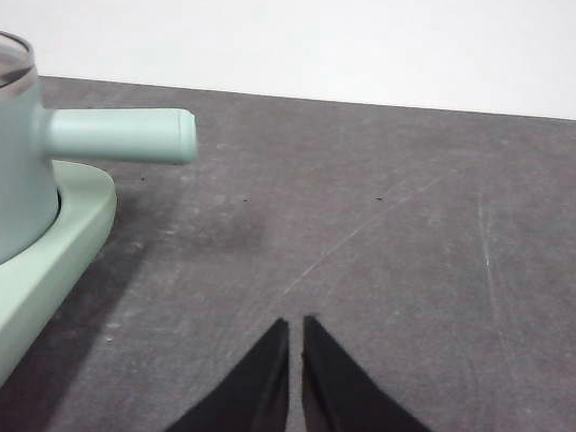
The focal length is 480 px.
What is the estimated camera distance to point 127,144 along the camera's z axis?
265 mm

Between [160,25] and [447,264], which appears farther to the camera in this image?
[160,25]

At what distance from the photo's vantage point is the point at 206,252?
36.9 cm

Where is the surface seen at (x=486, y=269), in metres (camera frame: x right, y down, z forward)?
(0.153, 0.042, 0.373)

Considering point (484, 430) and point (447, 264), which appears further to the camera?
point (447, 264)

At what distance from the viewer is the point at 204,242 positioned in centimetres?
38.0

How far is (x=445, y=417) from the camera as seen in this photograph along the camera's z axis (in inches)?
10.11

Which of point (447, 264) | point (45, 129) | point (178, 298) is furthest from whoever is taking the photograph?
point (447, 264)

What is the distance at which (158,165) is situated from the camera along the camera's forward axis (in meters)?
0.488

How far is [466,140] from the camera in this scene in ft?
1.994

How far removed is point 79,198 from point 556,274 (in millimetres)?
351

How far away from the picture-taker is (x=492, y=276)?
367 millimetres

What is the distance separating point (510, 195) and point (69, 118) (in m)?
0.407

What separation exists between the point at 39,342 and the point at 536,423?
279mm

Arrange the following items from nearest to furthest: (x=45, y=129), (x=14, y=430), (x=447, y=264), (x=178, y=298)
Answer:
(x=14, y=430)
(x=45, y=129)
(x=178, y=298)
(x=447, y=264)

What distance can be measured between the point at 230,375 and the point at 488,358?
25.0 centimetres

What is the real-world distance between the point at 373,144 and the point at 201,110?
22.9cm

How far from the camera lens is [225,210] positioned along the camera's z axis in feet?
1.387

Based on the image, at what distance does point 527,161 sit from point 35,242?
0.518 m

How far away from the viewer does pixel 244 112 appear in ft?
2.103

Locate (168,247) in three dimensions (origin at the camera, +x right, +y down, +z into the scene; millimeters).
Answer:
(-91, 24, 371)

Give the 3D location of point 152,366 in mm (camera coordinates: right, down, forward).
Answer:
(-76, 84, 272)

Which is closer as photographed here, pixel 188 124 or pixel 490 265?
pixel 188 124
